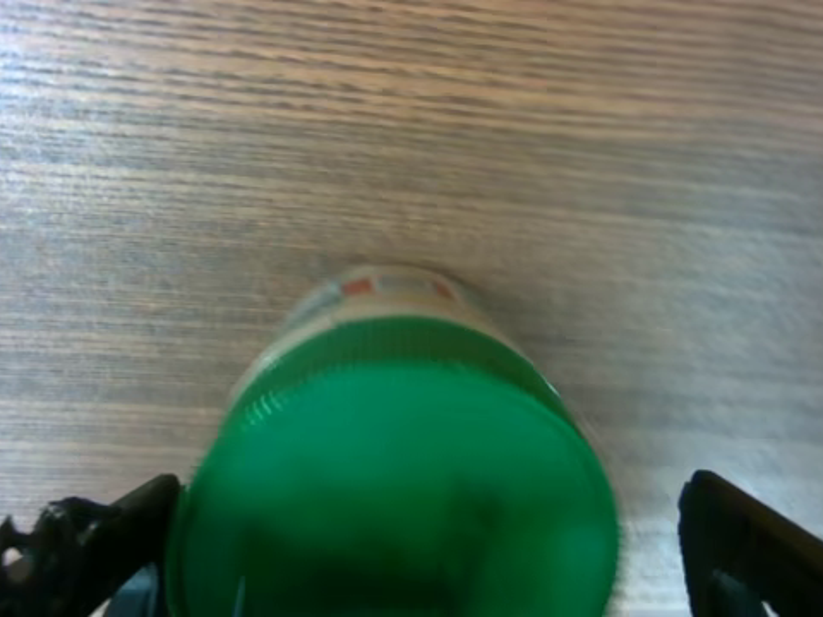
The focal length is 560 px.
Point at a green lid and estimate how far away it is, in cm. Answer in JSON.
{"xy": [396, 496], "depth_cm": 7.3}
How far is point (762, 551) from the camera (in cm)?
7.0
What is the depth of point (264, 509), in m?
0.072
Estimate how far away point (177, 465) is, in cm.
16.2
